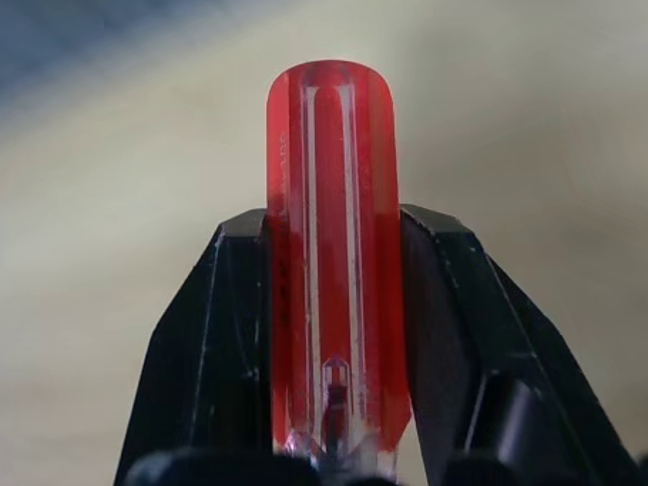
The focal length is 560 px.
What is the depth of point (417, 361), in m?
0.085
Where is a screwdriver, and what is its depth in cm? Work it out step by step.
Location: (329, 261)
Opposite edges: (332, 60), (343, 463)
Size in pixels = √((343 − 332)² + (463 − 60)²) = 403 px
Real size ≈ 6.7 cm
Depth = focal length × real size / size in pixels = 560 × 6.7 / 403 = 9.3 cm
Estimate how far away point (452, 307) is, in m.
0.071
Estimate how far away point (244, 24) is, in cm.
23.6
